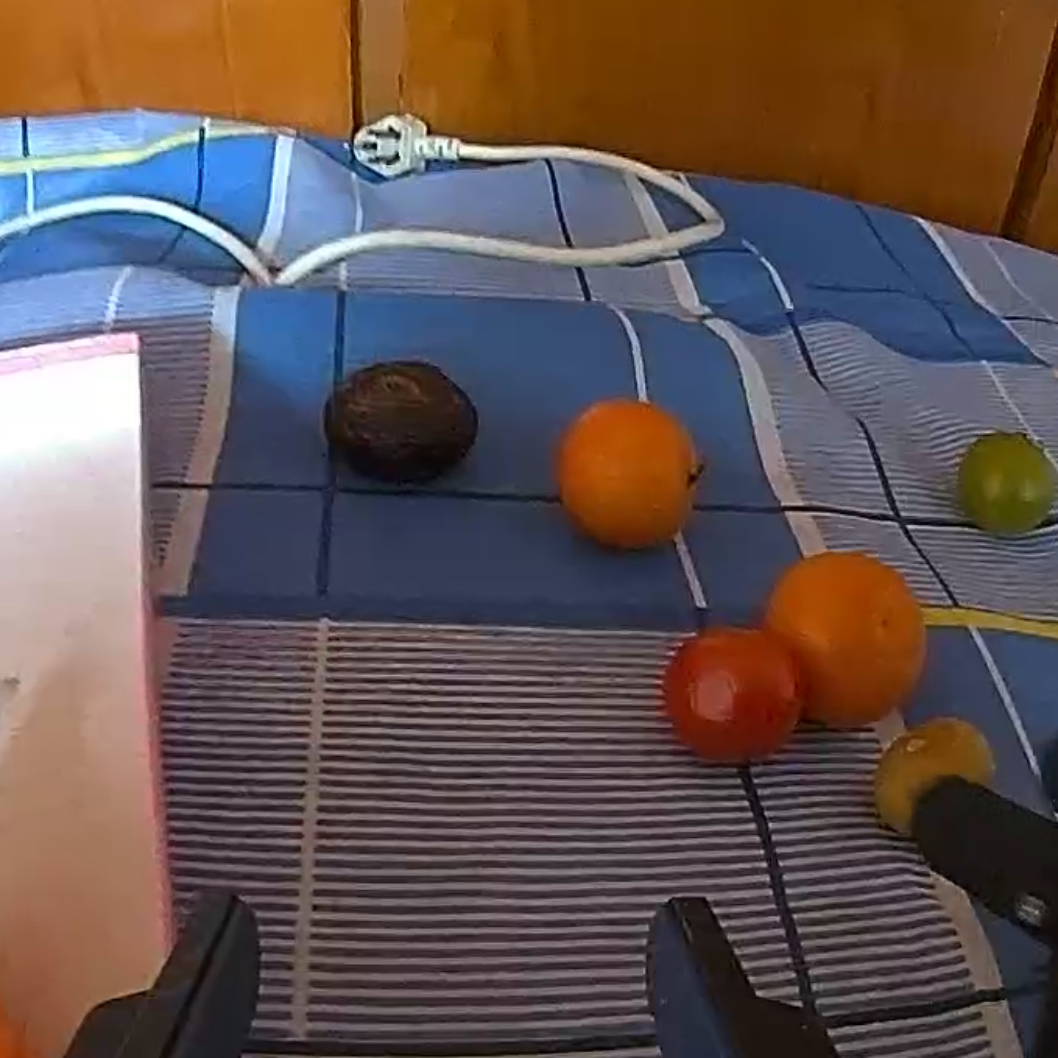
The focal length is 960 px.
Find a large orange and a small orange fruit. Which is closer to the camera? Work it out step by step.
Large orange: at (849, 622), depth ≈ 19.7 cm
Small orange fruit: at (625, 452), depth ≈ 23.2 cm
Comparison: 19.7 < 23.2
Answer: large orange
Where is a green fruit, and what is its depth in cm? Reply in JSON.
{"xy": [1005, 482], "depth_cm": 25.6}
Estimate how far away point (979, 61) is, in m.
0.394
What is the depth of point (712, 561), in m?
0.250
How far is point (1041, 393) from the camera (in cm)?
33.3
